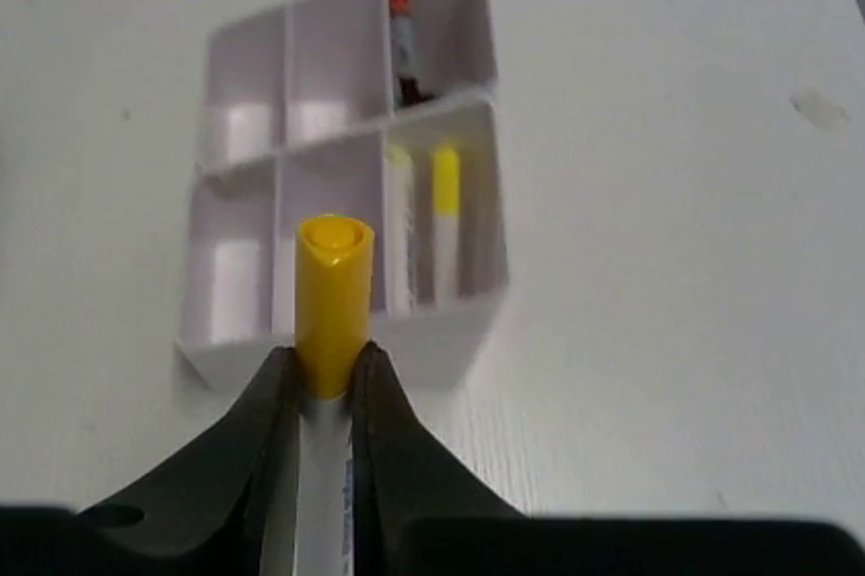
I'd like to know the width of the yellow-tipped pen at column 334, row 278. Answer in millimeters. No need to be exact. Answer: About 13 millimetres, judging by the image.
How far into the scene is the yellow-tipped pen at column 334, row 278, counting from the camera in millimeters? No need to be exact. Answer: It's about 133 millimetres away.
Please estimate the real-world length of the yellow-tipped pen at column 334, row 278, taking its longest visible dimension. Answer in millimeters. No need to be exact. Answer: About 34 millimetres, I think.
